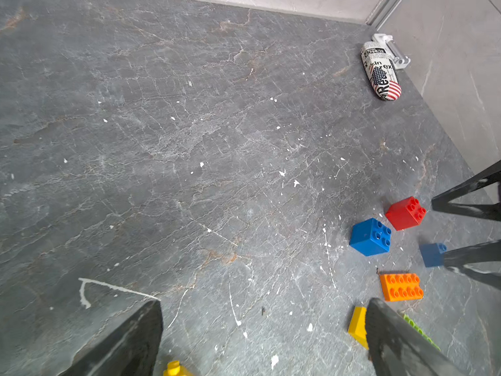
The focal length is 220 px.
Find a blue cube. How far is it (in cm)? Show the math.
Location: (371, 233)
Endpoints: (367, 256), (375, 218)
Size in the image = √((375 − 367)² + (256 − 218)²) = 39 px
Actual size ≈ 5.1 cm
Distance from the camera = focal length × actual size ÷ size in the image = 220 × 5.1 ÷ 39 = 28.8 cm
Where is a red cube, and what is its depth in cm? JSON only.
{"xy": [406, 212], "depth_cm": 33.2}
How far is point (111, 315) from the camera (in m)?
0.189
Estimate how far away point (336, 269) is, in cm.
28.8
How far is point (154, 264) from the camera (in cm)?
21.4
